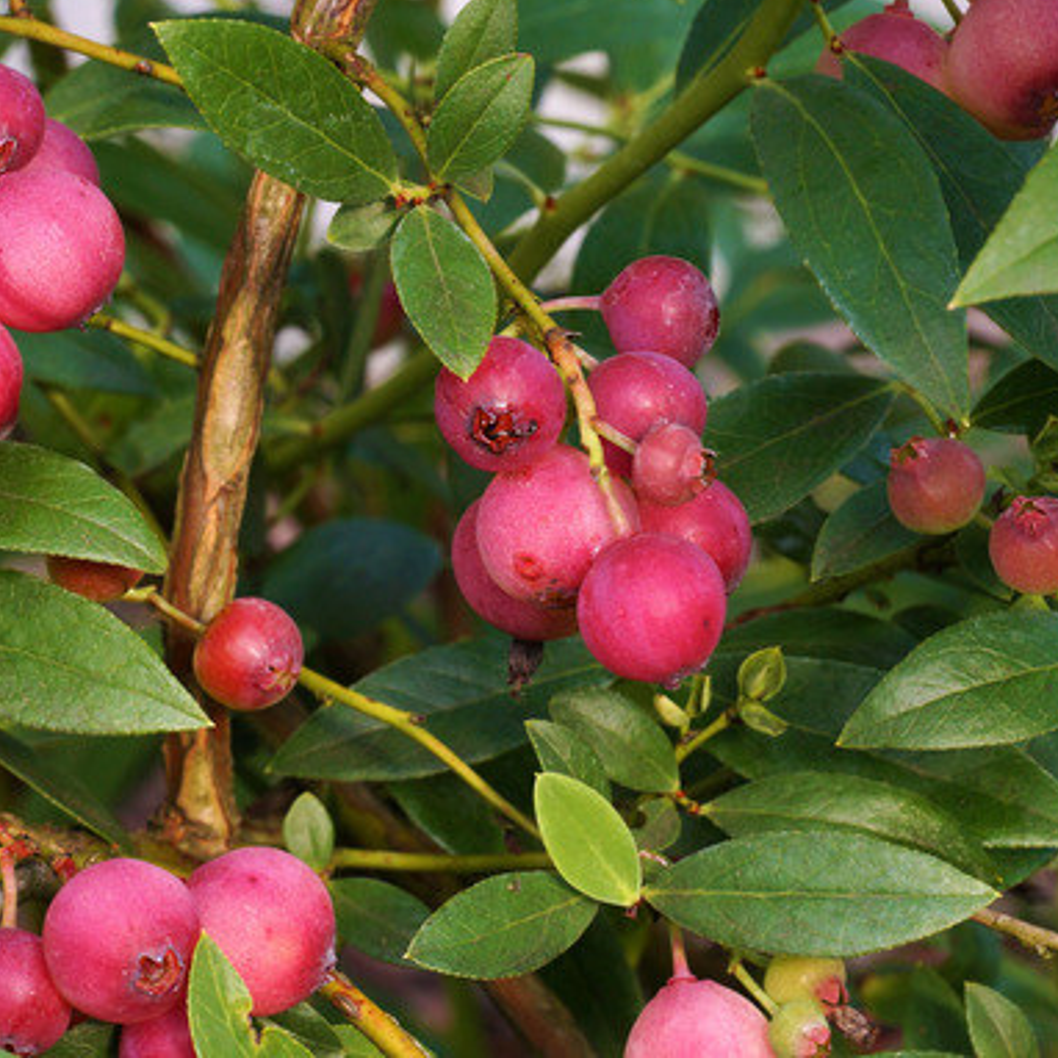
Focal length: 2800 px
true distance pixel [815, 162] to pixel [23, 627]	8 centimeters
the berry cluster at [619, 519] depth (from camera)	23 centimeters
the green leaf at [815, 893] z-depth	23 centimeters
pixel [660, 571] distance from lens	22 centimeters
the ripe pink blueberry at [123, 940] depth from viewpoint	22 centimeters
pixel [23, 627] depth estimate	24 centimeters
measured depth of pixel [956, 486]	25 centimeters
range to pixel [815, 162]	24 centimeters
